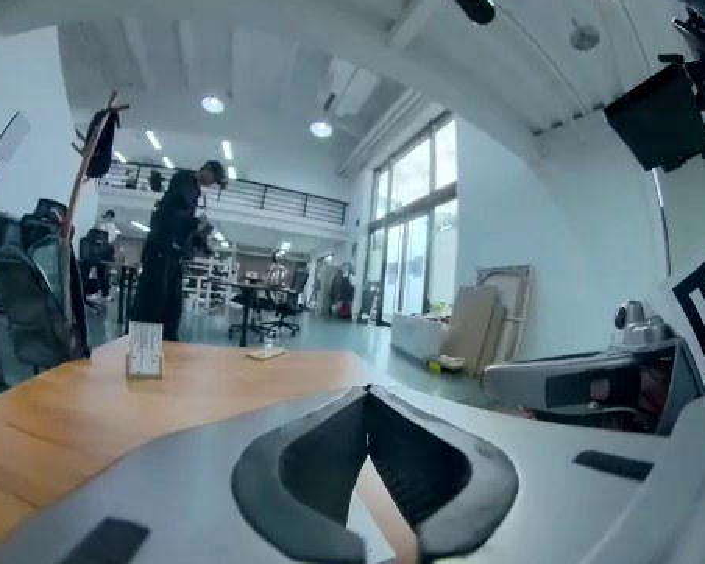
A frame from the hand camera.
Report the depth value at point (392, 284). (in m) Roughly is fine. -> 4.86
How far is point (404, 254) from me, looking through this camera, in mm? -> 4582
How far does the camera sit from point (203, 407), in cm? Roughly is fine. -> 44
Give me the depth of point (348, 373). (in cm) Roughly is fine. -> 80
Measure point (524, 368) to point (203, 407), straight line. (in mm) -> 576
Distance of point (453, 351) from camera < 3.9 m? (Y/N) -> Y
